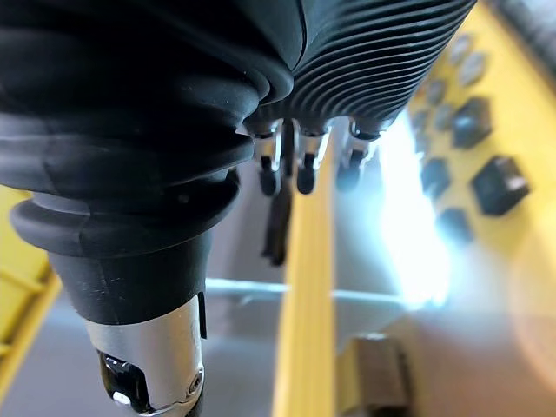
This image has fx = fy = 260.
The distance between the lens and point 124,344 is 73 mm.
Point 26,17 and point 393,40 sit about 79 mm from each other.
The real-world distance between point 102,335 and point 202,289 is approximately 28 mm.
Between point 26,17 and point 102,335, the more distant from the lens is point 102,335.
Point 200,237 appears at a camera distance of 67 mm.
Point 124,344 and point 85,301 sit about 17 mm from each other.
